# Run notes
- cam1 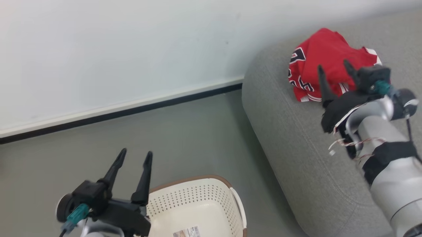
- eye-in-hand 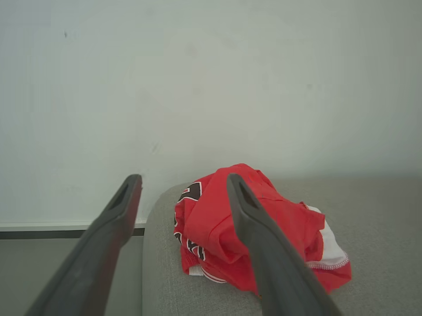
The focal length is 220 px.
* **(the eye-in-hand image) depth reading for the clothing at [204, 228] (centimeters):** 22.3
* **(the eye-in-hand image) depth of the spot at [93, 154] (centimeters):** 52.0
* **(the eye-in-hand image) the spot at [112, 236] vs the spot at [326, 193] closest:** spot at [112, 236]
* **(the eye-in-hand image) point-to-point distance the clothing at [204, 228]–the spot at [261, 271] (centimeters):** 16.1
